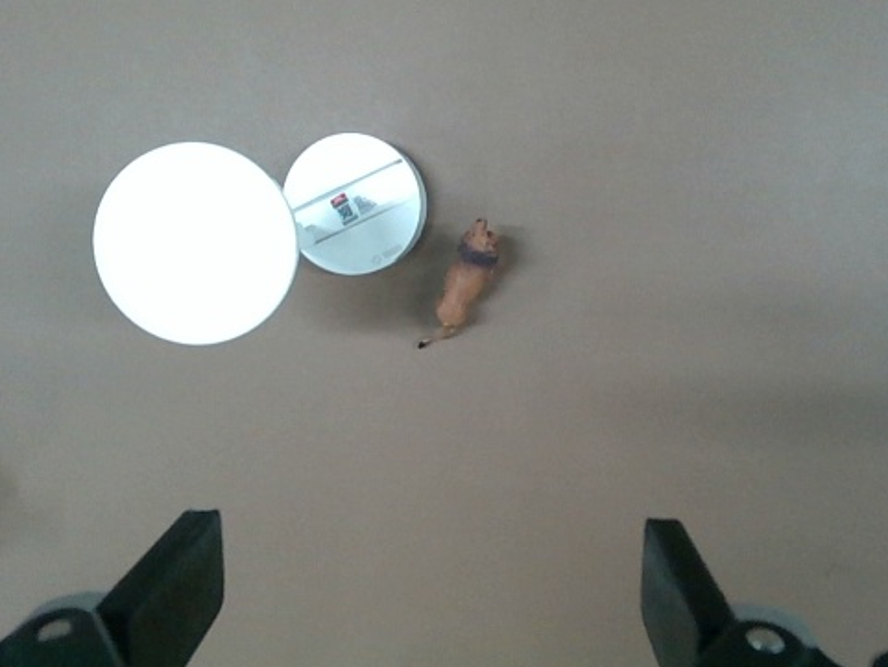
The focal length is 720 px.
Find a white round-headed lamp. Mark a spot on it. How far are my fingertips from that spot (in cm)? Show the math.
Where the fingertips would meet: pixel (433, 559), depth ≈ 16.4 cm
White round-headed lamp: pixel (196, 230), depth ≈ 41.3 cm
Ahead = object depth - fingertip depth = 41.3 - 16.4 = 24.9 cm
Right of the fingertips ≈ -15.3 cm
Down from the fingertips ≈ -9.6 cm
Distance = sqrt(ahead^2 + right^2 + down^2) = sqrt(24.9^2 + (-15.3)^2 + (-9.6)^2) = 30.8 cm
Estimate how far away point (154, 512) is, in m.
0.68
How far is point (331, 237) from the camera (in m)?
0.60
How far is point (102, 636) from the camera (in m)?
0.11
